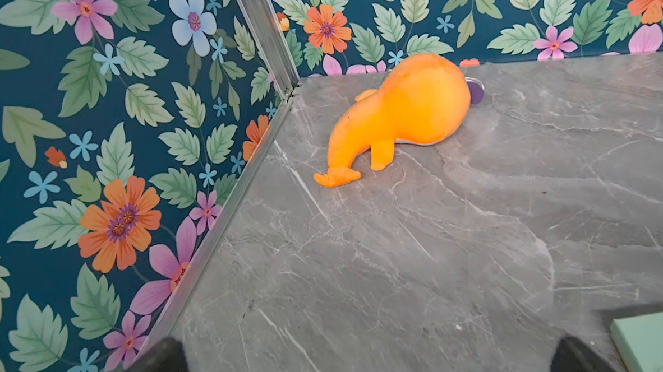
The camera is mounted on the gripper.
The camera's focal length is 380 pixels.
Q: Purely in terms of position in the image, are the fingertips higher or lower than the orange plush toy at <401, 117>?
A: Lower
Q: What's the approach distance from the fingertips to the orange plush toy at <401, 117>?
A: 15 in
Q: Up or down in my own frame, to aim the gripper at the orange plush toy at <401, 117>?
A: Down
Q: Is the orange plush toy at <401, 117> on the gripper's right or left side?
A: Right
